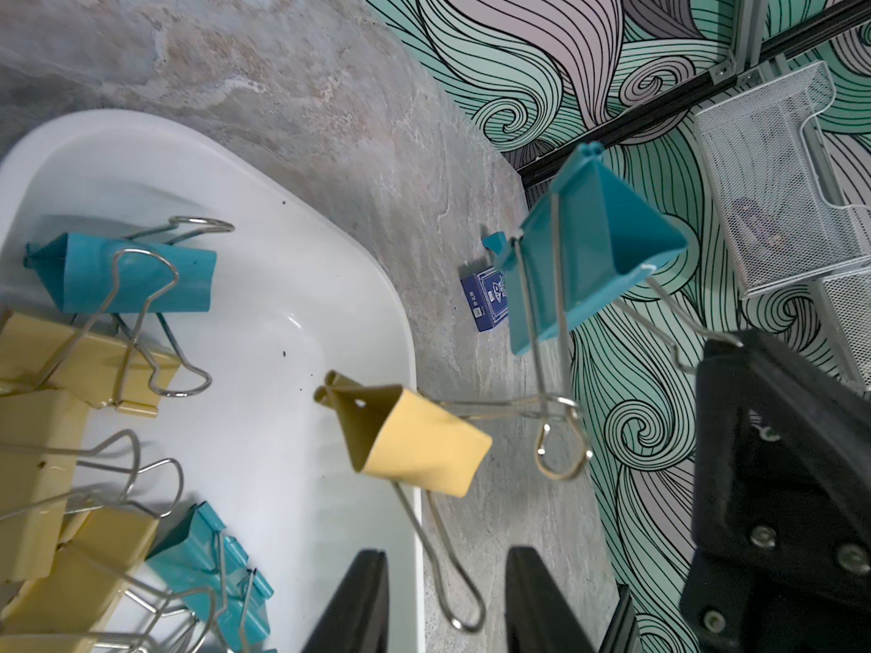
Seen from the camera, does reaching the yellow clip at 407,440 from its left put the hand between the teal binder clip at 198,558 and the yellow clip at 407,440?
Answer: yes
Which arrow key, right or left, moves a cursor on this image from the teal binder clip at 198,558 toward the yellow clip at 407,440?
Answer: right
